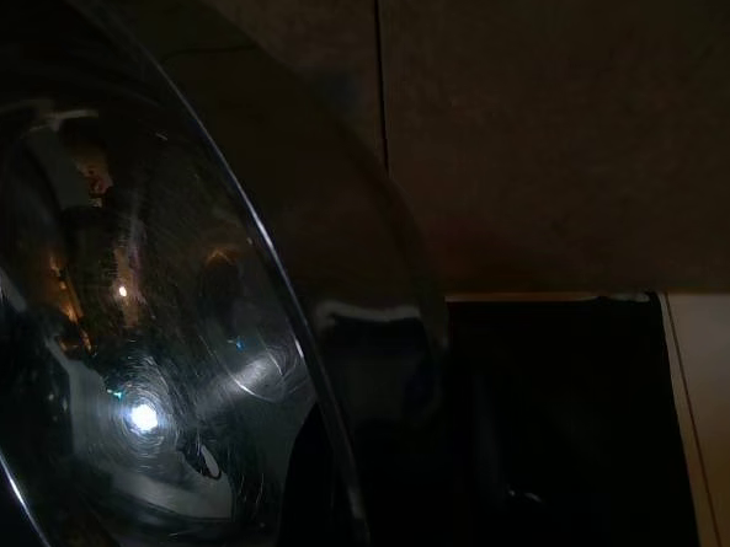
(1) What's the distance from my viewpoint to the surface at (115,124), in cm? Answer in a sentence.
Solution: Looking through the camera, the surface at (115,124) is about 12 cm away.
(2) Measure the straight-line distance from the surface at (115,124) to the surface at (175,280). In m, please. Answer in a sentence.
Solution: The direct distance between the surface at (115,124) and the surface at (175,280) works out to 0.04 m.
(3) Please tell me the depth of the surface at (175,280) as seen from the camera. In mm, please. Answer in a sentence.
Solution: The distance from the camera to the surface at (175,280) is 142 mm.
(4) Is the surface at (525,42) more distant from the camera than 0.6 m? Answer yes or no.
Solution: no
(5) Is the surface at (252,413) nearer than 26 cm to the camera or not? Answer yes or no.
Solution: yes
